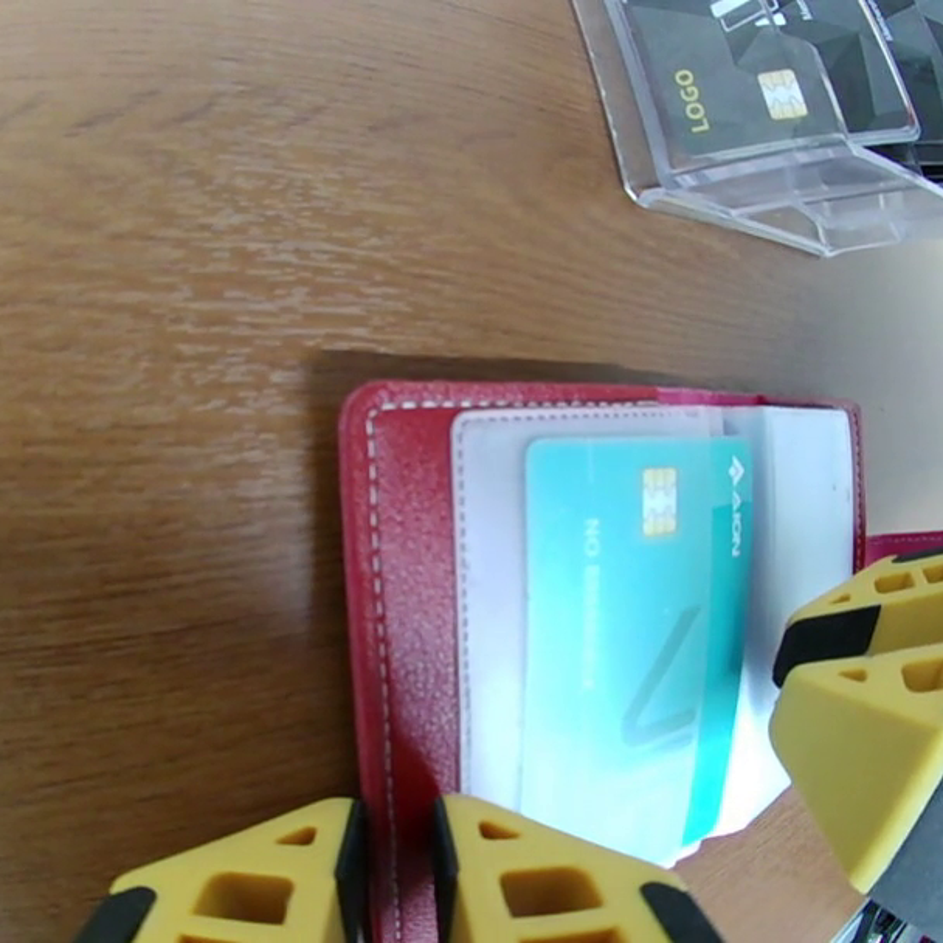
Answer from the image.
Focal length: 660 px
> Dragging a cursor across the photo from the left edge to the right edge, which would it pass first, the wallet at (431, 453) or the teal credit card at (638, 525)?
the wallet
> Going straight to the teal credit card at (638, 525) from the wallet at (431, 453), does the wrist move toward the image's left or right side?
right
